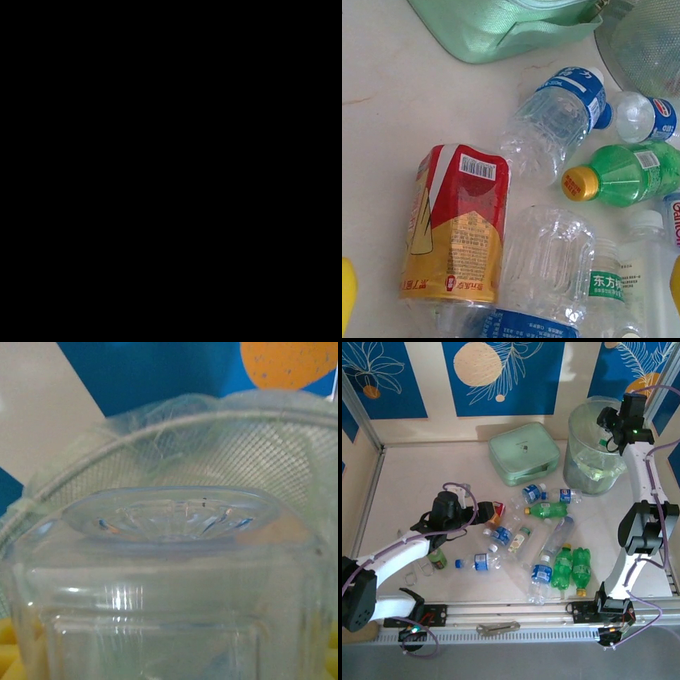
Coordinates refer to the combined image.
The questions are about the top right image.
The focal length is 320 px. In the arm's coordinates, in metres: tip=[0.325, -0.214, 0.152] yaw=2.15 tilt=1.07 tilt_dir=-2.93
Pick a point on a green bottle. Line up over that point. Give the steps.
Green bottle: pixel (628, 175)
Where the gripper would land: (413, 296)
Gap right in the picture: about 0.174 m
Gap up in the picture: about 0.105 m
Picture right, in the arm's axes = (cos(yaw), sin(yaw)) = (cos(2.15), sin(2.15)) = (-0.547, 0.837)
Picture up, in the arm's axes = (-sin(yaw), cos(yaw)) = (-0.837, -0.547)
Move = gap right * picture right + gap up * picture up = 0.174 * (-0.547, 0.837) + 0.105 * (-0.837, -0.547) = (-0.183, 0.088) m
Target = tip + move = (0.325, -0.214) + (-0.183, 0.088) = (0.142, -0.126) m
Length of the move = sqrt((-0.183)^2 + 0.088^2) = 0.203 m
Lined up already (within 0.02 m)? 0.203 >= 0.02, so no
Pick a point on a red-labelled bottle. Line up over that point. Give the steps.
Red-labelled bottle: pixel (460, 219)
Where the gripper would land: (413, 296)
Gap right in the picture: about 0.016 m
Gap up in the picture: about 0.039 m
Picture right, in the arm's axes = (cos(yaw), sin(yaw)) = (cos(2.15), sin(2.15)) = (-0.547, 0.837)
Picture up, in the arm's axes = (-sin(yaw), cos(yaw)) = (-0.837, -0.547)
Move = gap right * picture right + gap up * picture up = 0.016 * (-0.547, 0.837) + 0.039 * (-0.837, -0.547) = (-0.041, -0.008) m
Target = tip + move = (0.325, -0.214) + (-0.041, -0.008) = (0.284, -0.222) m
Length of the move = sqrt((-0.041)^2 + (-0.008)^2) = 0.042 m
Lined up already (within 0.02 m)? 0.042 >= 0.02, so no
